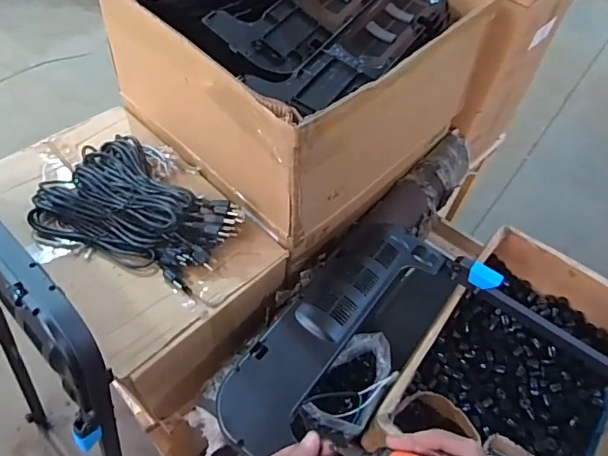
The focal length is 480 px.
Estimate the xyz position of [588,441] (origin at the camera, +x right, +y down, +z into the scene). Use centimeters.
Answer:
(50.4, 37.9, 84.4)

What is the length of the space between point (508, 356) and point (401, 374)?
0.28 metres

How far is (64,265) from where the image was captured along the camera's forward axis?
0.81 m

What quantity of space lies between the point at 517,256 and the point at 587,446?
0.38 metres

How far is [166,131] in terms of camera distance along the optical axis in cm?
97.4

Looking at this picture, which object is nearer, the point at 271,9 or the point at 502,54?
the point at 271,9

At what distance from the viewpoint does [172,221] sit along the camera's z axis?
82.9 cm

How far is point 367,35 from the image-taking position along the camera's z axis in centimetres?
86.4

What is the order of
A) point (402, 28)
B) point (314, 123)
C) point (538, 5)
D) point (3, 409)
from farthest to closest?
1. point (3, 409)
2. point (538, 5)
3. point (402, 28)
4. point (314, 123)

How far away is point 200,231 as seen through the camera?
833mm

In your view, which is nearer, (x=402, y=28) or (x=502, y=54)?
(x=402, y=28)

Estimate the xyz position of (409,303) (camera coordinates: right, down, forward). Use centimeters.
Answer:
(23.4, 16.7, 105.9)

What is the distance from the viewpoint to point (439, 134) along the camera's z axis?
110.9cm

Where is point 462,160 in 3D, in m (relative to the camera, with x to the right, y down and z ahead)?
(0.377, -0.161, 1.139)

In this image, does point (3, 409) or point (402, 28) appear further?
point (3, 409)

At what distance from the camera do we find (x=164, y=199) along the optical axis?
2.744 ft

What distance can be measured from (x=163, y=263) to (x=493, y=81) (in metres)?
0.82

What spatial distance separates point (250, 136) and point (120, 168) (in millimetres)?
298

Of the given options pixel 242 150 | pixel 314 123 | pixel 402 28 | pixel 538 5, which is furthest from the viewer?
pixel 538 5

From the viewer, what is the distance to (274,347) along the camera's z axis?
75.7cm

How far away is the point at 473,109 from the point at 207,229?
704 mm

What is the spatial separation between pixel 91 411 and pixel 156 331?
143 mm

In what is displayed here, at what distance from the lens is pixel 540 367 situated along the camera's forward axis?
95.1cm
